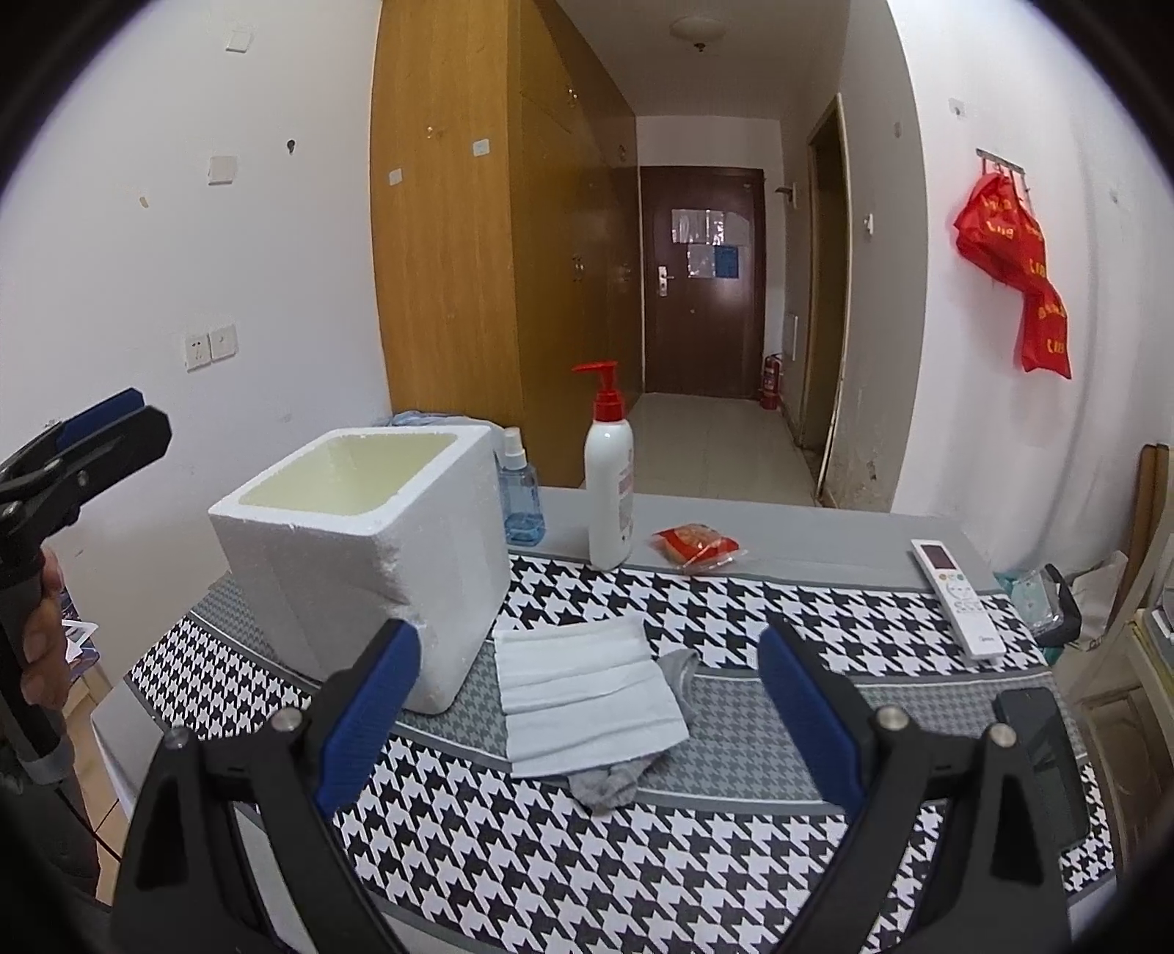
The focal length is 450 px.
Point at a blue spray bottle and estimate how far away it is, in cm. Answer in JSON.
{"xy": [521, 492], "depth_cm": 47.0}
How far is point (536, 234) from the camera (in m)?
1.411
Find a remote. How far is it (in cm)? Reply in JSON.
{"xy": [957, 597], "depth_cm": 32.4}
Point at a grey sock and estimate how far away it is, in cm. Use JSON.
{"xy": [612, 783], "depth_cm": 22.0}
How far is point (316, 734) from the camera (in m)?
0.063
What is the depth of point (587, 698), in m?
0.291
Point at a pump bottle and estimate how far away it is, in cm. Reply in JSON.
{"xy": [610, 497], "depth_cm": 41.0}
